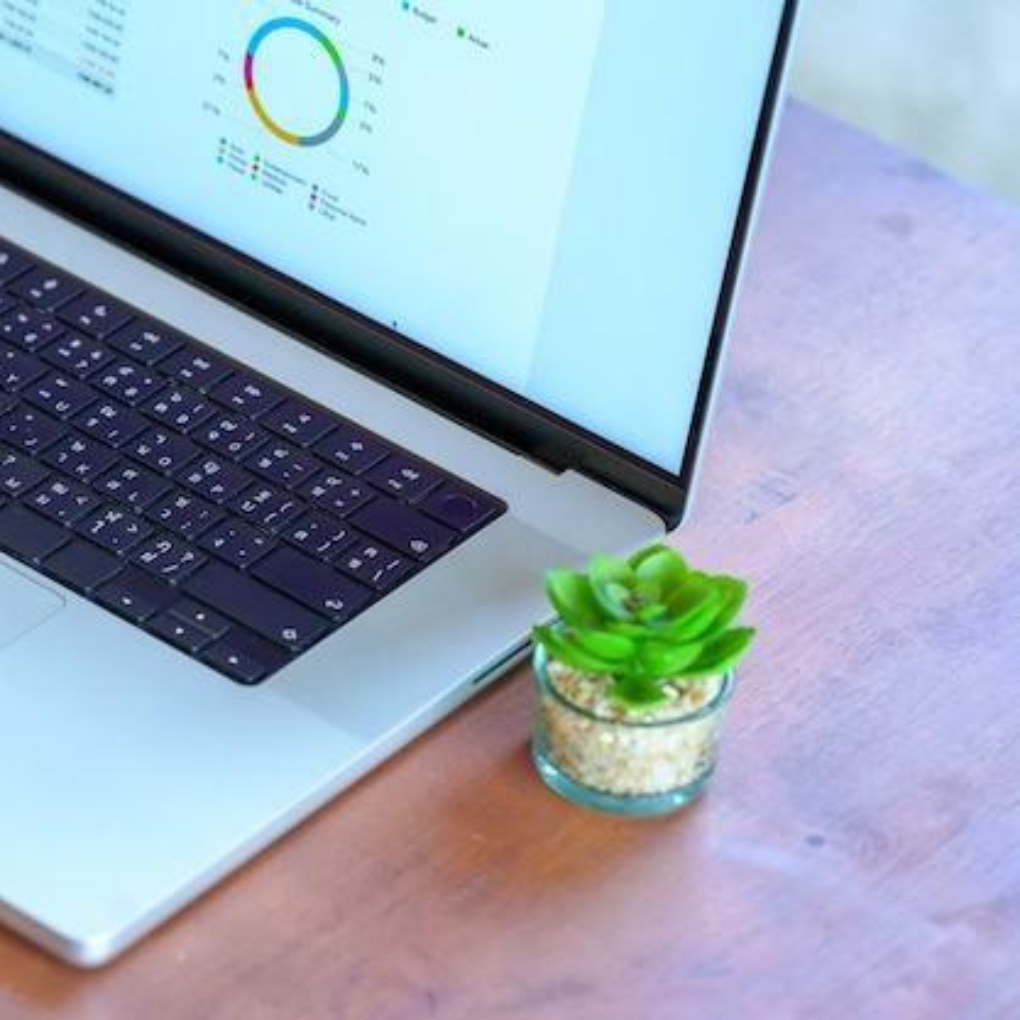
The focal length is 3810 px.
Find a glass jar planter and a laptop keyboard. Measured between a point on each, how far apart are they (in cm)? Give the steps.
Glass jar planter: pixel (624, 742), depth: about 104.3 cm
Laptop keyboard: pixel (15, 399), depth: about 115.5 cm
Difference in the image plane: about 19.9 cm
Depth difference = 115.5 - 104.3 = 11.2 cm
Distance = sqrt(difference in the image plane^2 + depth difference^2) = sqrt(19.9^2 + 11.2^2) = 22.8 cm
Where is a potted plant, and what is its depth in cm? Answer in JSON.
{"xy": [634, 681], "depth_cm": 103.4}
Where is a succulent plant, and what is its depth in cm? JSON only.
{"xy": [644, 622], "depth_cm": 103.2}
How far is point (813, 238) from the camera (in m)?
1.270
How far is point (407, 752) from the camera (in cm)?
107.6
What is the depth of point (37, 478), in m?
1.127
